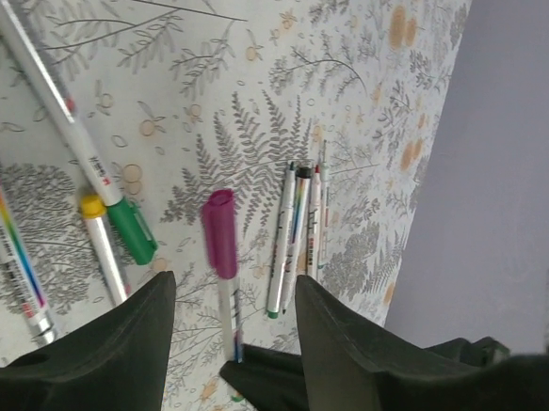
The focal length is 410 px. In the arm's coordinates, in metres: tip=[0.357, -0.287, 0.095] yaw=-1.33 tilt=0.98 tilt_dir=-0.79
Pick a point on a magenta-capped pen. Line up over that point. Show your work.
Magenta-capped pen: pixel (219, 206)
Going straight down, the gripper lands at: (110, 228)
Error right in the image ≈ 0.015 m
Error up in the image ≈ 0.019 m
Image right, in the arm's axes = (cos(yaw), sin(yaw)) = (cos(-1.33), sin(-1.33)) = (0.238, -0.971)
Image up, in the arm's axes = (-sin(yaw), cos(yaw)) = (0.971, 0.238)
Move = error right × image right + error up × image up = 0.015 × (0.238, -0.971) + 0.019 × (0.971, 0.238) = (0.022, -0.010) m
Goal = tip + move = (0.357, -0.287) + (0.022, -0.010) = (0.379, -0.297) m
Distance to move = √(0.022² + (-0.010)²) = 0.024 m
Lined up to begin with (within 0.02 m)? 0.024 ≥ 0.02, so no
